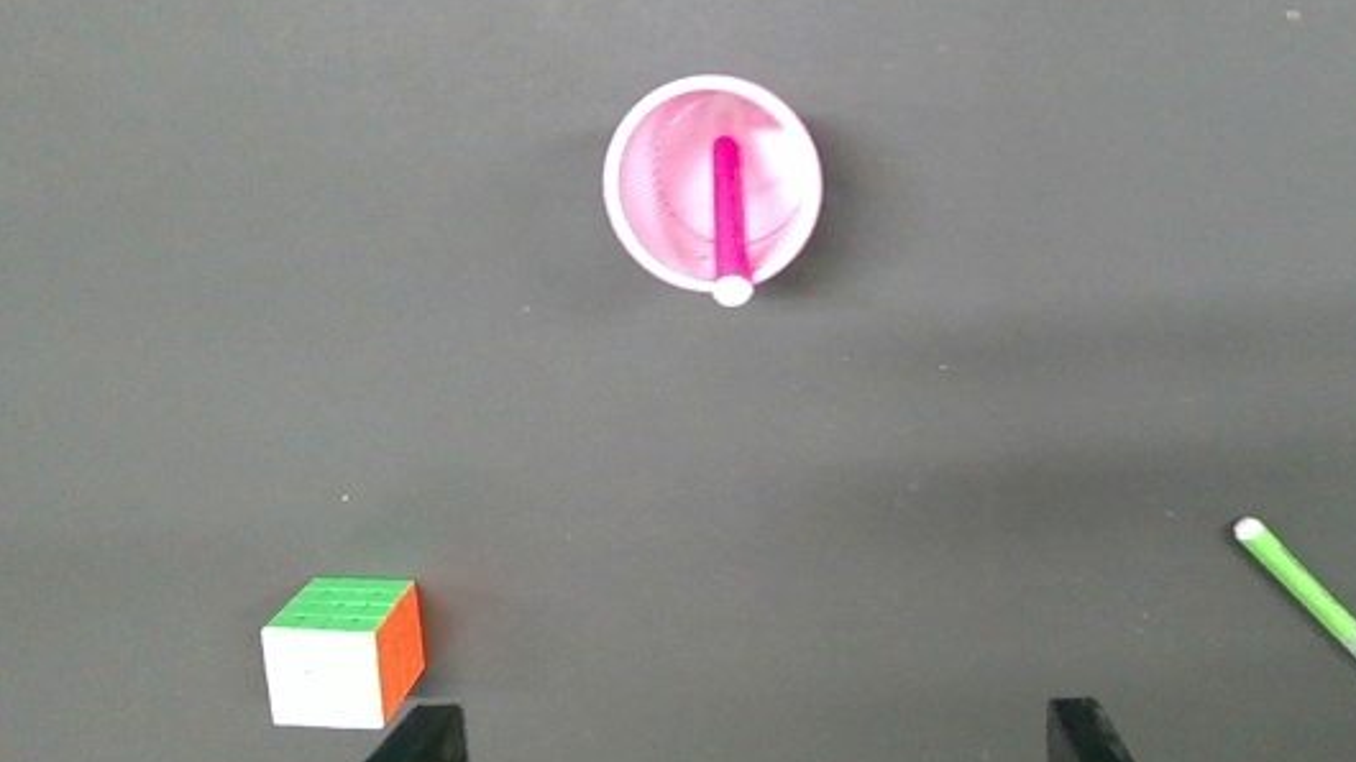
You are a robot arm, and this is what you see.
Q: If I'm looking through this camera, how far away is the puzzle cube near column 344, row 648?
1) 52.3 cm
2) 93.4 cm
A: 1) 52.3 cm
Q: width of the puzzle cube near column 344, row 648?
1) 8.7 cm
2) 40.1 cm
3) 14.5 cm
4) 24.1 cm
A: 1) 8.7 cm
